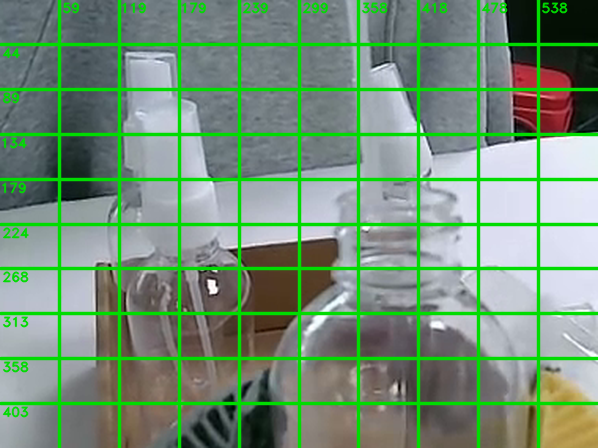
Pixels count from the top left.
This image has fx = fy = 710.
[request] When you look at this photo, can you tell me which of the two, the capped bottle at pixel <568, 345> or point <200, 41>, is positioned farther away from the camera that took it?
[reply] point <200, 41>
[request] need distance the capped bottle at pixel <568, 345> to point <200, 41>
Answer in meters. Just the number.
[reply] 0.316
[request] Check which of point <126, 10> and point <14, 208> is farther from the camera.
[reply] point <14, 208>
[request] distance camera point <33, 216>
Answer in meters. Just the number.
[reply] 0.531
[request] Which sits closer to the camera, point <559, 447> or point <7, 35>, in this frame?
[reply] point <559, 447>
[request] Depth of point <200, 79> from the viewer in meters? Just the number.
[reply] 0.523
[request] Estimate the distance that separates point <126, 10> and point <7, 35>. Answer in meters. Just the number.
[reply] 0.076
